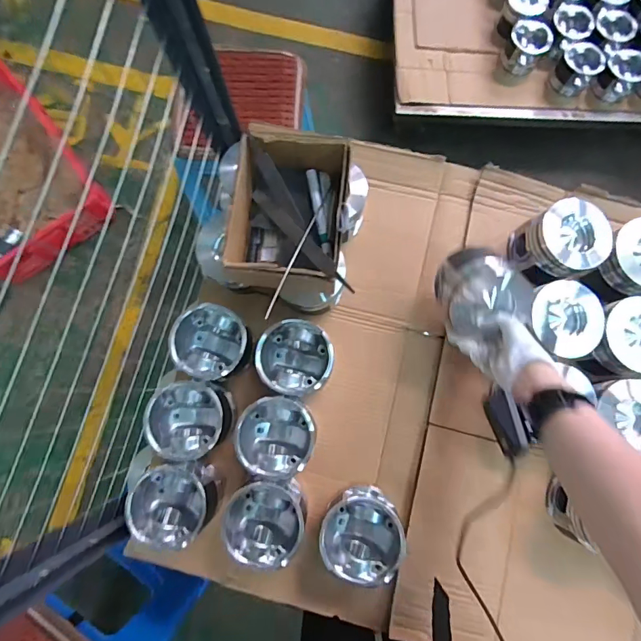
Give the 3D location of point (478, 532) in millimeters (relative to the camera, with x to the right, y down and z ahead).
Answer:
(251, 338, 656)

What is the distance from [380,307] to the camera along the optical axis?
0.711 meters

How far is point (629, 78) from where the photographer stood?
3.898ft

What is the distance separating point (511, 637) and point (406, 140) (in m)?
1.307

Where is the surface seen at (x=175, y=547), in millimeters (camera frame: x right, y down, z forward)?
(-203, 317, 575)

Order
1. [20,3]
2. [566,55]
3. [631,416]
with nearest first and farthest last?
[631,416] → [566,55] → [20,3]

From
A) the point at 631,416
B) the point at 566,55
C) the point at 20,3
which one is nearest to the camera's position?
the point at 631,416

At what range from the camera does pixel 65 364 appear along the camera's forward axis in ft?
3.768

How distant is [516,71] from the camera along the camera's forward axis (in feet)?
4.179

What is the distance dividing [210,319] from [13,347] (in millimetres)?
1102

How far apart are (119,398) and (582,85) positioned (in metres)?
1.625

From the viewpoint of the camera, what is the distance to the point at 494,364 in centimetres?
55.8

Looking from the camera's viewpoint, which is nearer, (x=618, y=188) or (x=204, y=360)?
(x=204, y=360)

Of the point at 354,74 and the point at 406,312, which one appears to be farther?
the point at 354,74

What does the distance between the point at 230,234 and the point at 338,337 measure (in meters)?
0.258

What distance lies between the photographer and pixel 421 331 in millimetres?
700

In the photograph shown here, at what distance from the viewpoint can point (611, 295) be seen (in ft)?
2.272

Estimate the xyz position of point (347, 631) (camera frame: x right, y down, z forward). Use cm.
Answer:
(4.0, 46.2, 61.3)

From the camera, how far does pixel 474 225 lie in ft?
2.361

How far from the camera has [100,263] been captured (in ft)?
3.943

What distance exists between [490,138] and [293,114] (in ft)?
2.499

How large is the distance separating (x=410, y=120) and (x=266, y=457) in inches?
44.89

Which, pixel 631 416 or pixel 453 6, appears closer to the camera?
pixel 631 416
